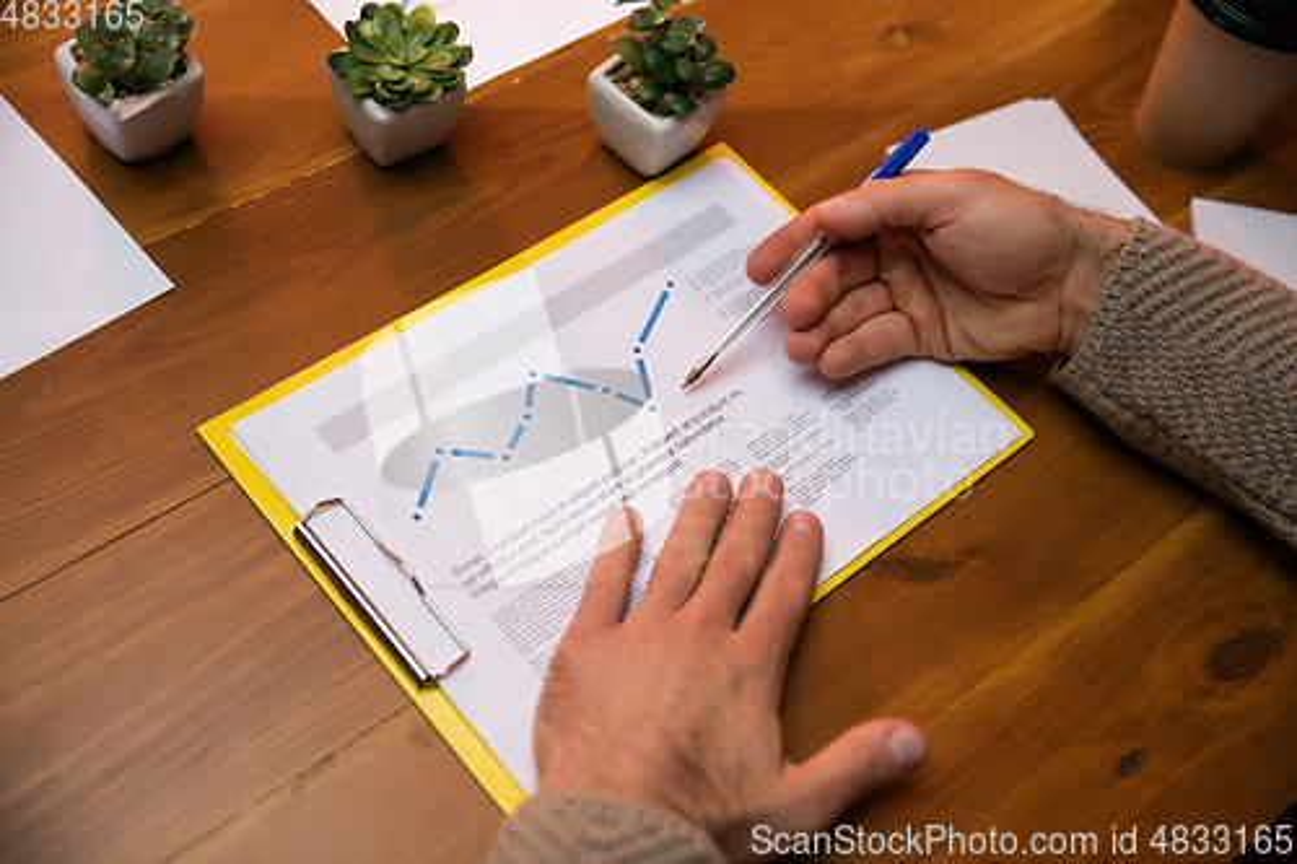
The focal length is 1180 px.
**Question:** Measured side to side, is the white document near x=600, y=432 larger than 600 millimetres? True or false?
**Answer:** false

**Question:** In the real world, how wide is the blue ballpoint pen near x=805, y=260?
**Answer:** Around 9 millimetres across.

**Question:** Width across the white planter pot near x=138, y=112, please.
**Answer:** Roughly 60 millimetres.

